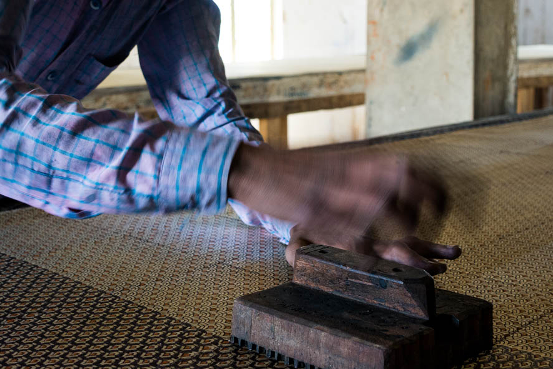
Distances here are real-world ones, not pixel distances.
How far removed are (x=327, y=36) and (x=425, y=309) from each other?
33.5 feet

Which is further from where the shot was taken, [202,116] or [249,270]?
[202,116]

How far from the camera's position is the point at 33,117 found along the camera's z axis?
0.83 metres

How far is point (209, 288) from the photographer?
1.15 metres

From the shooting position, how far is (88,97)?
3.94 meters

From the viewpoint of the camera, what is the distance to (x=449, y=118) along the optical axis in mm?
3915

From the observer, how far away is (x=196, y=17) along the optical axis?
1.57 metres

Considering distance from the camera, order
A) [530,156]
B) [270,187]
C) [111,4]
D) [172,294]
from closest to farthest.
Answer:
[270,187], [172,294], [111,4], [530,156]

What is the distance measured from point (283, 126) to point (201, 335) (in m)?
4.63

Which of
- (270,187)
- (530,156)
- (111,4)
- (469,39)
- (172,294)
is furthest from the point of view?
(469,39)

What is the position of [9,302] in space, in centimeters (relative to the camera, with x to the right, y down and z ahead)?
(-35, 16, 106)

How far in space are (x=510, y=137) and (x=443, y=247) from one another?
167 centimetres

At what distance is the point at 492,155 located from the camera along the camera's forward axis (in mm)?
2324

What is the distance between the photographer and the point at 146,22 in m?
1.52

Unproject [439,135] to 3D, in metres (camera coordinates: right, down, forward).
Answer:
(0.57, -0.17, 2.83)

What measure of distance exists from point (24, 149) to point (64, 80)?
71cm

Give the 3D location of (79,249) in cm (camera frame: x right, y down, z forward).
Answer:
(-33, 11, 133)

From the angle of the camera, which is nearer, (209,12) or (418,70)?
(209,12)

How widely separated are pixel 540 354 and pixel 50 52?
0.93m

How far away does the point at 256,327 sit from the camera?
2.99ft

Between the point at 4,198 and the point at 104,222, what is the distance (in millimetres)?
269

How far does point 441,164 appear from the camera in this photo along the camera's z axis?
7.23 ft

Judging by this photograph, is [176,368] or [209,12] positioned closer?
[176,368]
